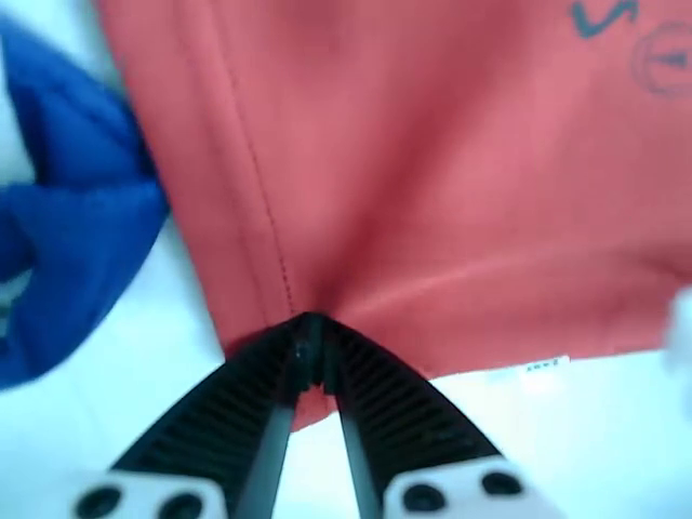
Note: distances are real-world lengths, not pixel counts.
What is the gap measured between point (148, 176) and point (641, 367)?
143 mm

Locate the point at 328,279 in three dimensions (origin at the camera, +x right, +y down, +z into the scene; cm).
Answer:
(-0.4, 0.5, 11.9)

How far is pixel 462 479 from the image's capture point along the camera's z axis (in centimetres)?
7.8

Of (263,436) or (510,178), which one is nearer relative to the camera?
(263,436)

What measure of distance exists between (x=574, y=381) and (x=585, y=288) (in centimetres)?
3.4

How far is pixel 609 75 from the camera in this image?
0.338 ft

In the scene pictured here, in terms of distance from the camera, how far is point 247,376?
10.3cm

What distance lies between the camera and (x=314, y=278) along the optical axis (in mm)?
118

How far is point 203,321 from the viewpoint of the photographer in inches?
5.05

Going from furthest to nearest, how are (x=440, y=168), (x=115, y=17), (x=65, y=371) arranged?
(x=65, y=371) > (x=440, y=168) > (x=115, y=17)

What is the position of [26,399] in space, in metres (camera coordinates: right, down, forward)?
(-0.092, 0.040, 0.141)

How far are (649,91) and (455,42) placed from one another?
4.5 centimetres

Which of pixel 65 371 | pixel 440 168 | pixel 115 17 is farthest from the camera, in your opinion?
pixel 65 371

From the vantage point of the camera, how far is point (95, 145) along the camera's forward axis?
0.308 feet

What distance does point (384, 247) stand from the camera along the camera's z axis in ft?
0.381

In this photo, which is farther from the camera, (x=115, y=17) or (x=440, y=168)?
(x=440, y=168)

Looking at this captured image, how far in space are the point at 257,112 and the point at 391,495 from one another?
73mm

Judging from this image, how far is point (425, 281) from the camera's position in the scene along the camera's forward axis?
0.401ft

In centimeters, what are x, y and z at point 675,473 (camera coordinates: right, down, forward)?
(11.6, 7.5, 17.2)

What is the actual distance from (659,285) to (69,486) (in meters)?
0.139

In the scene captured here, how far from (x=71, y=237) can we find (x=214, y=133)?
33 mm

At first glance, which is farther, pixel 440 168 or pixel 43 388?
pixel 43 388

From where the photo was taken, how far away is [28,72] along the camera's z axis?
8.6cm
